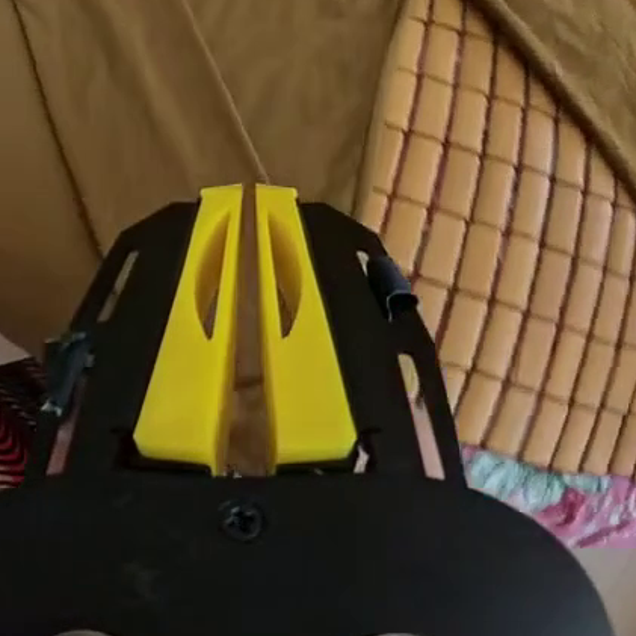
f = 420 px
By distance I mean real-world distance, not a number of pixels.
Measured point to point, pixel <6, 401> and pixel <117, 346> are 46 cm apart.
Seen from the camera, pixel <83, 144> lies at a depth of 23 cm.
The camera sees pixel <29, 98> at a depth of 23 cm.
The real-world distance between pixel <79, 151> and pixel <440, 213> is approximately 23 cm.
